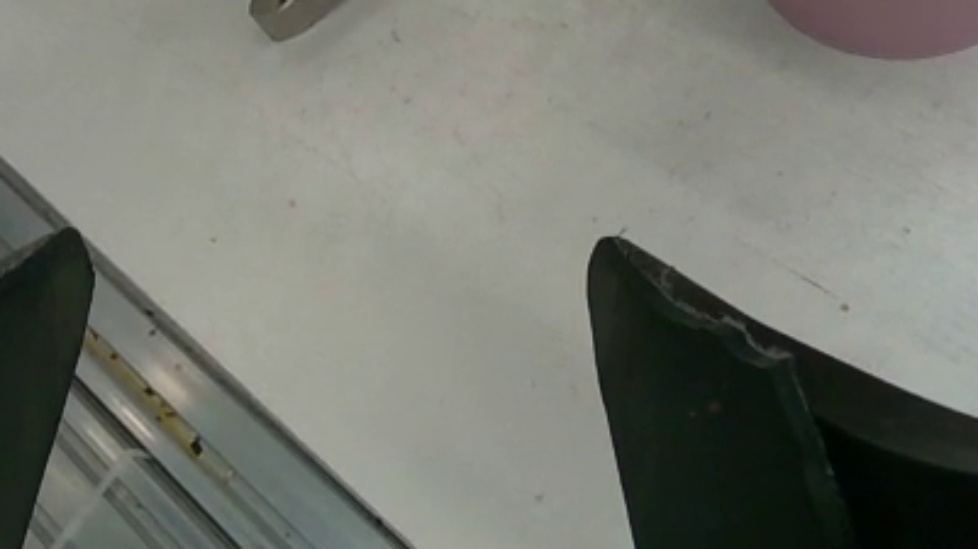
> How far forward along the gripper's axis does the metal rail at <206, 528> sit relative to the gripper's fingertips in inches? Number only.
1.4
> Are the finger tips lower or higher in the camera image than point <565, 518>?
higher
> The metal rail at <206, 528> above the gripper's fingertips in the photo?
no
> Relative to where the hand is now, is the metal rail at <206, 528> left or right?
left
